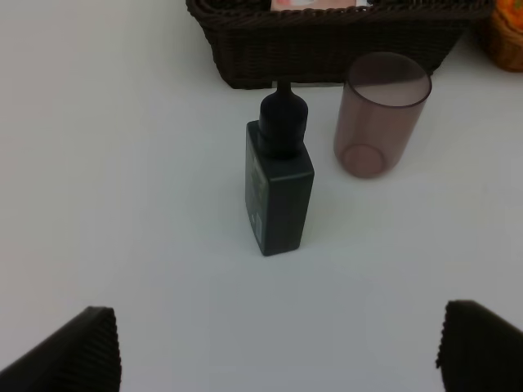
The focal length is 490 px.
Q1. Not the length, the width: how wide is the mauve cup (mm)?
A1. approximately 64 millimetres

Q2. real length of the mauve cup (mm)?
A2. approximately 111 millimetres

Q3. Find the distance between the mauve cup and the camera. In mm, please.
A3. approximately 415 millimetres

